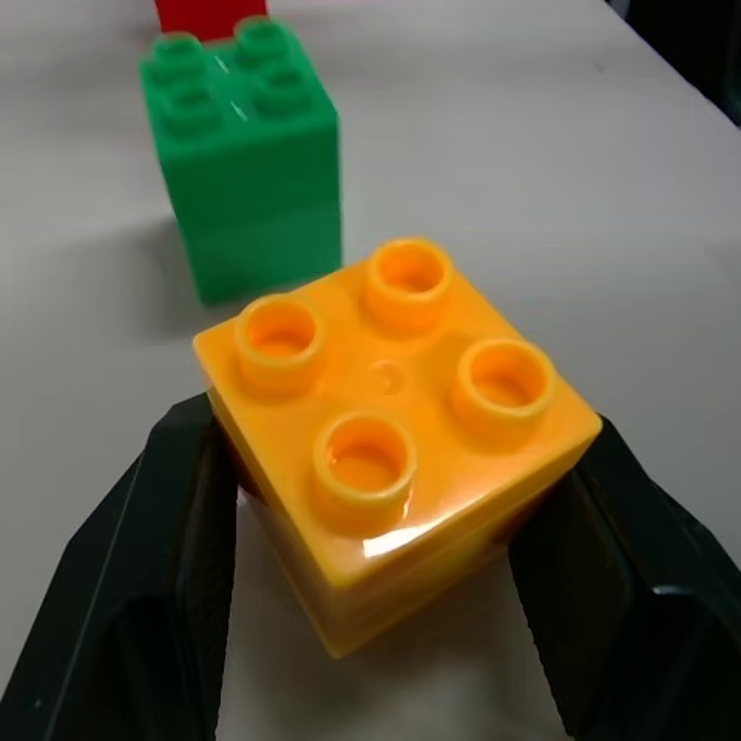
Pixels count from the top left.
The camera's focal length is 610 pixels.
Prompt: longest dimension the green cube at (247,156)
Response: Approx. 4.5 cm

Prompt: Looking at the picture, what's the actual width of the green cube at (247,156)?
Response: Approx. 2.9 cm

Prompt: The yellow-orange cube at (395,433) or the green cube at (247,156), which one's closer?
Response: The yellow-orange cube

